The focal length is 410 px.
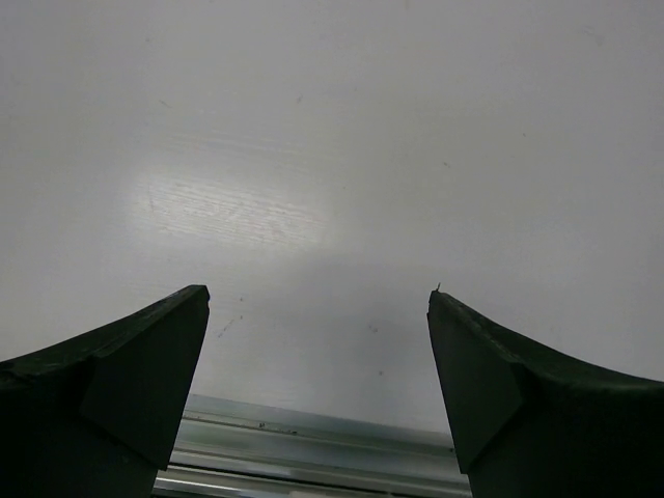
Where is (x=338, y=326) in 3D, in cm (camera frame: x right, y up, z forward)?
(0.6, -6.5, 36.1)

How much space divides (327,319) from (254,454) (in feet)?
0.452

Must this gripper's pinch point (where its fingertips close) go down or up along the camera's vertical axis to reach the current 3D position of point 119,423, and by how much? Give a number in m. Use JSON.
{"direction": "down", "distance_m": 0.021}

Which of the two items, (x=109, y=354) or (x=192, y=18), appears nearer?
(x=109, y=354)

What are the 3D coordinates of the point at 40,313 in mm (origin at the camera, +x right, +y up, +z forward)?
(-250, -52, 346)

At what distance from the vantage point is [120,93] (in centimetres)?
35.1

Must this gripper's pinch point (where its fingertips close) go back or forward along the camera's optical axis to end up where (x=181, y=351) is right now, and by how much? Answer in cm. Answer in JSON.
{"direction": "back", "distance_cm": 2.5}

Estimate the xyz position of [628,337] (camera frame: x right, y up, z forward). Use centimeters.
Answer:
(27.7, -8.0, 37.7)

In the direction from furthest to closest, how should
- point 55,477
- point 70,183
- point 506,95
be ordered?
point 506,95 > point 70,183 > point 55,477

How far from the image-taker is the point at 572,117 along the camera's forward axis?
37.6cm

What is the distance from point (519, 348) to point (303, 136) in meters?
0.305

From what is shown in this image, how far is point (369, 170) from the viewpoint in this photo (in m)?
0.364

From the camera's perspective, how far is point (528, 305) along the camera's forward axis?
372mm

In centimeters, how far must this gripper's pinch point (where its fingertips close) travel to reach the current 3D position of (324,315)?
21.5

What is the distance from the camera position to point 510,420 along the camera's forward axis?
8.1 centimetres

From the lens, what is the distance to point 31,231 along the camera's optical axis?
0.346 metres

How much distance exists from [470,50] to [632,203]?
0.686 feet

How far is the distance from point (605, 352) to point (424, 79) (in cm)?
30.3

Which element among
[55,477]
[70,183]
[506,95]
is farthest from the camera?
[506,95]

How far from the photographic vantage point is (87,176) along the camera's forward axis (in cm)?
34.9

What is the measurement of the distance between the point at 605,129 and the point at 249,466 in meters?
0.451

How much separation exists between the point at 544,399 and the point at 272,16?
1.265 feet

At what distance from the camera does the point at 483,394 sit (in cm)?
9.5

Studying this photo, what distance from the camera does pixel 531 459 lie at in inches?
2.89

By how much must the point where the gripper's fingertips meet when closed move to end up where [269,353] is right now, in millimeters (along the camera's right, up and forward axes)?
(-49, -71, 208)

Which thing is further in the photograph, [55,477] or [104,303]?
[104,303]
